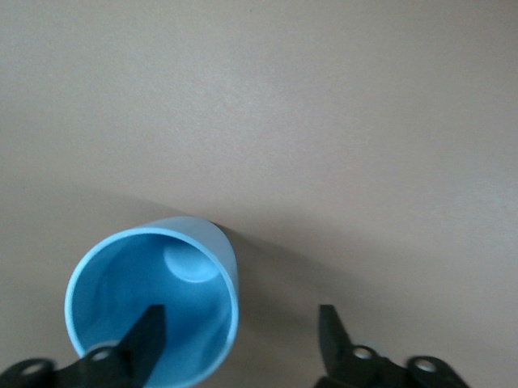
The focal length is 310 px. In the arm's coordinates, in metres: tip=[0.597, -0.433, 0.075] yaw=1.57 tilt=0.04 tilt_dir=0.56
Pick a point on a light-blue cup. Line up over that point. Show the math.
Light-blue cup: pixel (175, 262)
Where the gripper would land: (241, 315)
Gap right in the image ~ -0.053 m
Gap up in the image ~ 0.006 m
Image right, in the arm's axes = (cos(yaw), sin(yaw)) = (cos(1.57), sin(1.57)) = (0.001, 1.000)
Image up, in the arm's axes = (-sin(yaw), cos(yaw)) = (-1.000, 0.001)
Move = gap right * image right + gap up * image up = -0.053 * (0.001, 1.000) + 0.006 * (-1.000, 0.001) = (-0.006, -0.053) m
Goal = tip + move = (0.597, -0.433) + (-0.006, -0.053) = (0.591, -0.486) m
Distance to move = sqrt((-0.006)**2 + (-0.053)**2) = 0.053 m
Lined up to begin with (within 0.02 m)? 0.053 >= 0.02, so no
